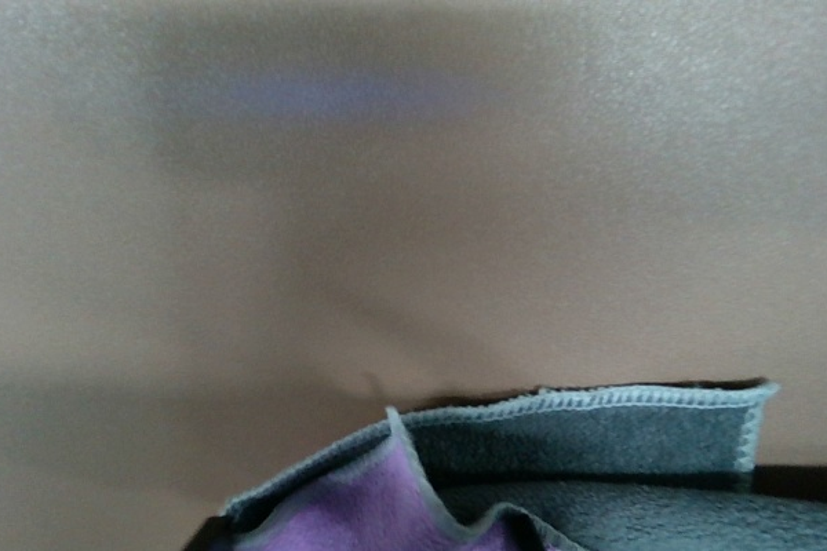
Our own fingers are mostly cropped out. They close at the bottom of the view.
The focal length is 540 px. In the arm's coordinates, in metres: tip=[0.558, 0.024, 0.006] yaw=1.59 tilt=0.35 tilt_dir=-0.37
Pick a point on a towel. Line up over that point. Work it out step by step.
Towel: pixel (383, 531)
Where the gripper would land: (369, 526)
Offset right in the picture ≈ 0.007 m
Offset up in the picture ≈ 0.014 m
Picture right, in the arm's axes = (cos(yaw), sin(yaw)) = (cos(1.59), sin(1.59)) = (-0.019, 1.000)
Picture up, in the arm's axes = (-sin(yaw), cos(yaw)) = (-1.000, -0.019)
Move = offset right × picture right + offset up × picture up = 0.007 × (-0.019, 1.000) + 0.014 × (-1.000, -0.019) = (-0.014, 0.007) m
New position = tip + move = (0.558, 0.024) + (-0.014, 0.007) = (0.544, 0.031) m
Length of the move = √((-0.014)² + 0.007²) = 0.016 m
Lined up to begin with (within 0.02 m)? 0.016 < 0.02, so yes
